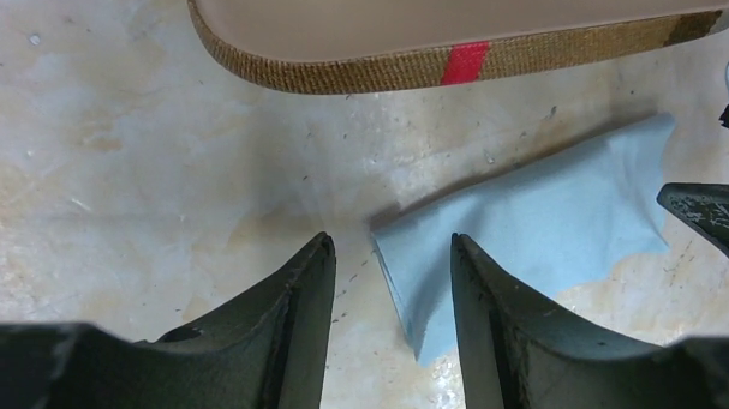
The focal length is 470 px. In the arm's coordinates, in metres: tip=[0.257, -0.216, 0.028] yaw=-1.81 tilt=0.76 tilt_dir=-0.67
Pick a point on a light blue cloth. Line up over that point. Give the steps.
Light blue cloth: pixel (565, 216)
Where the gripper would land: (377, 233)
Gap right in the picture ≈ 0.077 m
Gap up in the picture ≈ -0.001 m
Picture right, in the arm's axes = (cos(yaw), sin(yaw)) = (cos(-1.81), sin(-1.81)) = (-0.237, -0.972)
Picture up, in the arm's axes = (-sin(yaw), cos(yaw)) = (0.972, -0.237)
Move = gap right * picture right + gap up * picture up = 0.077 * (-0.237, -0.972) + (-0.001) * (0.972, -0.237) = (-0.019, -0.075) m
New position = tip + move = (0.257, -0.216) + (-0.019, -0.075) = (0.238, -0.291) m
Distance to move = sqrt((-0.019)^2 + (-0.075)^2) = 0.077 m
Already lined up (within 0.02 m)? 0.077 >= 0.02, so no
